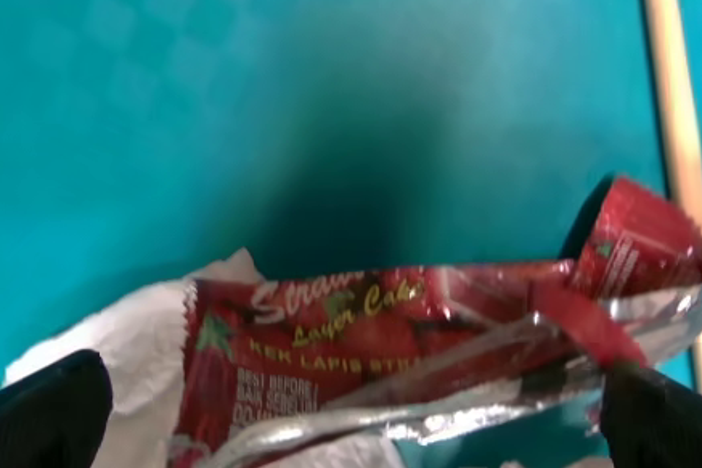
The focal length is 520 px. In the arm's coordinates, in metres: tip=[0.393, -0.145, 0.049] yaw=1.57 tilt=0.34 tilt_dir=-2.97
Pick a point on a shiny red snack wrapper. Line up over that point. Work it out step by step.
Shiny red snack wrapper: pixel (421, 341)
Where the gripper would land: (365, 307)
Gap right in the picture ≈ 0.015 m
Gap up in the picture ≈ -0.008 m
Picture right, in the arm's axes = (cos(yaw), sin(yaw)) = (cos(1.57), sin(1.57)) = (0.001, 1.000)
Picture up, in the arm's axes = (-sin(yaw), cos(yaw)) = (-1.000, 0.001)
Move = gap right * picture right + gap up * picture up = 0.015 * (0.001, 1.000) + (-0.008) * (-1.000, 0.001) = (0.008, 0.015) m
New position = tip + move = (0.393, -0.145) + (0.008, 0.015) = (0.401, -0.130) m
Length of the move = sqrt(0.008^2 + 0.015^2) = 0.017 m
Already lined up (within 0.02 m)? 0.017 < 0.02, so yes
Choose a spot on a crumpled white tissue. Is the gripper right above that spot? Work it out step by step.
Crumpled white tissue: pixel (116, 348)
Where the gripper would land: (365, 307)
Gap right in the picture ≈ -0.066 m
Gap up in the picture ≈ -0.012 m
Picture right, in the arm's axes = (cos(yaw), sin(yaw)) = (cos(1.57), sin(1.57)) = (0.001, 1.000)
Picture up, in the arm's axes = (-sin(yaw), cos(yaw)) = (-1.000, 0.001)
Move = gap right * picture right + gap up * picture up = -0.066 * (0.001, 1.000) + (-0.012) * (-1.000, 0.001) = (0.012, -0.066) m
New position = tip + move = (0.393, -0.145) + (0.012, -0.066) = (0.405, -0.211) m
Length of the move = sqrt(0.012^2 + (-0.066)^2) = 0.067 m
Lined up (within 0.02 m)? 0.067 >= 0.02, so no
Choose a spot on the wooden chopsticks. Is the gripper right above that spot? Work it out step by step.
Wooden chopsticks: pixel (678, 114)
Where the gripper would land: (365, 307)
Gap right in the picture ≈ 0.078 m
Gap up in the picture ≈ 0.050 m
Picture right, in the arm's axes = (cos(yaw), sin(yaw)) = (cos(1.57), sin(1.57)) = (0.001, 1.000)
Picture up, in the arm's axes = (-sin(yaw), cos(yaw)) = (-1.000, 0.001)
Move = gap right * picture right + gap up * picture up = 0.078 * (0.001, 1.000) + 0.050 * (-1.000, 0.001) = (-0.050, 0.078) m
New position = tip + move = (0.393, -0.145) + (-0.050, 0.078) = (0.343, -0.067) m
Length of the move = sqrt((-0.050)^2 + 0.078^2) = 0.093 m
Lined up (within 0.02 m)? 0.093 >= 0.02, so no
